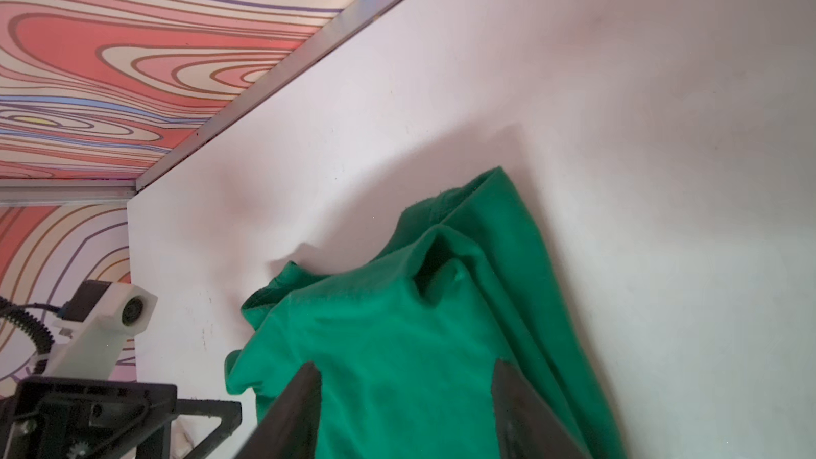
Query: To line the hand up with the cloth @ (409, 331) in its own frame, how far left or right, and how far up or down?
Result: 5 mm to the right; 36 mm down
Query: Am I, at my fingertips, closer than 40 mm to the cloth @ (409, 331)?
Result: no
